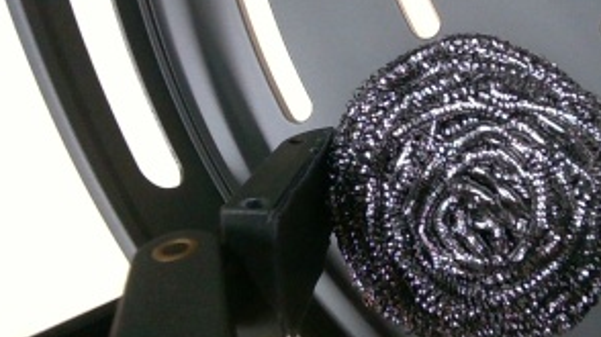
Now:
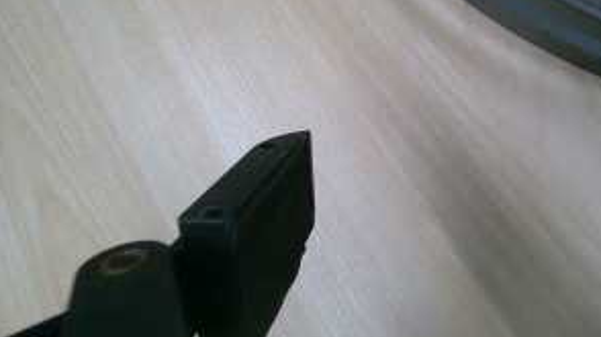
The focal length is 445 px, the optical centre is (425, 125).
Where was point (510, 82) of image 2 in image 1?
out of view
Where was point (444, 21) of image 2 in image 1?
out of view
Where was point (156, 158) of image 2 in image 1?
out of view
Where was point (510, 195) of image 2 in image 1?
out of view
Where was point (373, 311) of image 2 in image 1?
out of view
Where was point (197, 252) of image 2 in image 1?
on the gripper
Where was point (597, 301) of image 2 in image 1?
out of view
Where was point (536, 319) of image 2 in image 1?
out of view
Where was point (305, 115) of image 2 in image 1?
out of view
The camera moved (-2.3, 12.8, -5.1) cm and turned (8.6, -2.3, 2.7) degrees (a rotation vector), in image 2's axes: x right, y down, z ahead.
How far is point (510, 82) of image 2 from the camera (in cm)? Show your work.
In image 1: out of view, so can't triangulate
Depth by eye: about 15.3 cm
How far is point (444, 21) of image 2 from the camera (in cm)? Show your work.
In image 1: out of view, so can't triangulate
Depth by eye: about 15.9 cm
